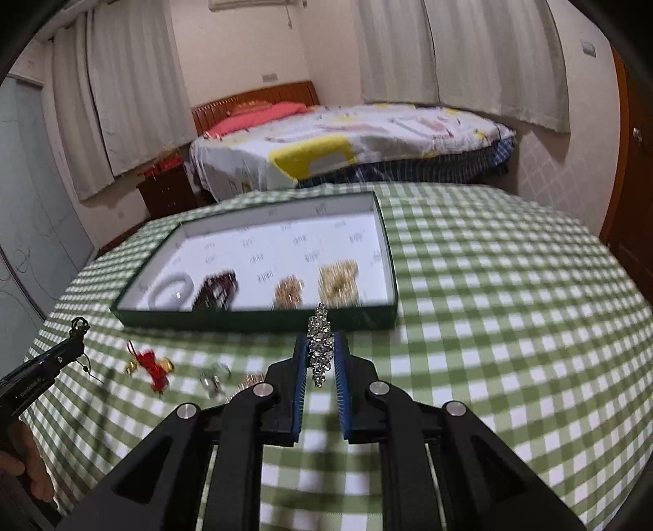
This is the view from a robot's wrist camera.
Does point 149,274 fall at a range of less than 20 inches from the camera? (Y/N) Y
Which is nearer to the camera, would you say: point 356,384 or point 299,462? Point 356,384
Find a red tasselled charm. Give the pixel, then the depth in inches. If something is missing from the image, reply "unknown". 153,368, 7.2 inches
